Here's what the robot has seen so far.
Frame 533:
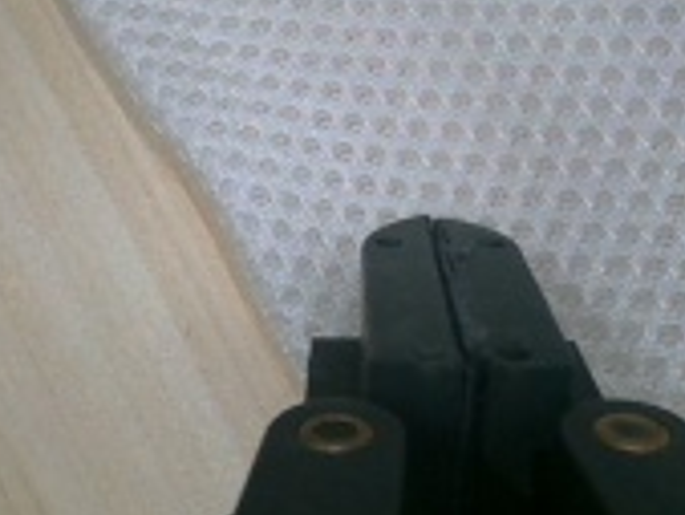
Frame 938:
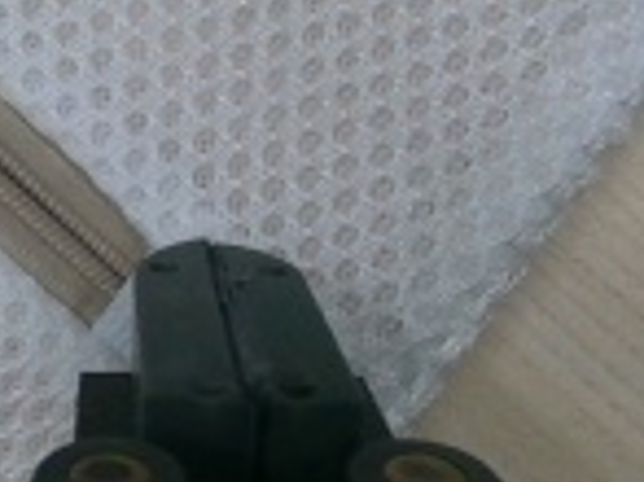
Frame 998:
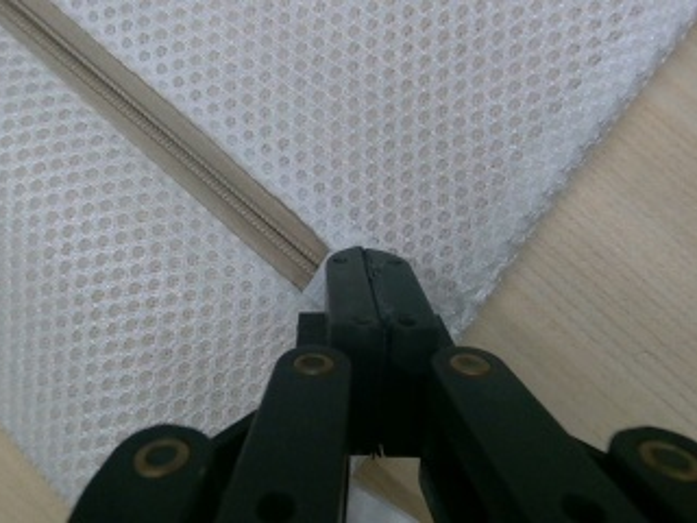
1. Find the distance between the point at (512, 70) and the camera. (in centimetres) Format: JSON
{"value_cm": 11.8}
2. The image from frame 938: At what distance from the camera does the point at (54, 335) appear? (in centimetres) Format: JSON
{"value_cm": 9.8}
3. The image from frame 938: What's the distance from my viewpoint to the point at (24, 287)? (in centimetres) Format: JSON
{"value_cm": 9.8}
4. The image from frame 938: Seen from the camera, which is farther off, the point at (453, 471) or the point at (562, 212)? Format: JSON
{"value": "point at (562, 212)"}
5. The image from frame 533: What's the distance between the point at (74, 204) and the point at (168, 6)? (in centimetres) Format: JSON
{"value_cm": 3.1}
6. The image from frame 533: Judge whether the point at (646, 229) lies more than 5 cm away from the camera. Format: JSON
{"value": true}
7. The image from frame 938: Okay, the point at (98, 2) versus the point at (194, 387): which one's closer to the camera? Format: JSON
{"value": "point at (194, 387)"}
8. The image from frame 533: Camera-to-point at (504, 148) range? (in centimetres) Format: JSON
{"value_cm": 11.4}
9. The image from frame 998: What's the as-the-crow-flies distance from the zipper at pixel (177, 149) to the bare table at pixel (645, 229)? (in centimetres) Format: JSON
{"value_cm": 11.5}
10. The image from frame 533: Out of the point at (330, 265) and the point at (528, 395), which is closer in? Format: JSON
{"value": "point at (528, 395)"}
